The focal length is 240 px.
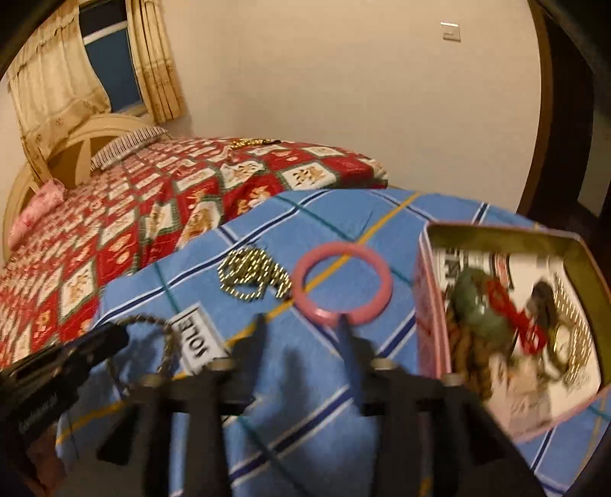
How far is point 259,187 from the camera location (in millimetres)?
333

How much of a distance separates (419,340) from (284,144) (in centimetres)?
52.1

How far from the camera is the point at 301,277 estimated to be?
0.186 meters

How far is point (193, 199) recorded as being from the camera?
325 mm

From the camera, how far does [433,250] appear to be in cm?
16.7

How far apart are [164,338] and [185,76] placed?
2.308 metres

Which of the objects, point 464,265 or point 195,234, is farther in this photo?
point 195,234

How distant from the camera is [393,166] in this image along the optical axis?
1.185 metres

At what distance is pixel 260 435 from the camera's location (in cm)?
10.7

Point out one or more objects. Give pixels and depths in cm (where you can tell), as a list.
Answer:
- pink bangle [344,249]
- pink tin [430,314]: 11.5 cm
- gold bead necklace [252,275]
- bracelet [162,333]

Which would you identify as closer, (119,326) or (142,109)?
(119,326)

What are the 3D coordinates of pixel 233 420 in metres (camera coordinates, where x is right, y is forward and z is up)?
(-0.040, 0.115, -0.096)

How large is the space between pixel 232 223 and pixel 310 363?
16.5cm

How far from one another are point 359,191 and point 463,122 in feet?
3.346

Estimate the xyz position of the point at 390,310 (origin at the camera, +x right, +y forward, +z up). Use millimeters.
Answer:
(66, 157, -35)

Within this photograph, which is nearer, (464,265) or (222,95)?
(464,265)

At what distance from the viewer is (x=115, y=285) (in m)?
0.181

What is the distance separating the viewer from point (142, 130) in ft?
4.050
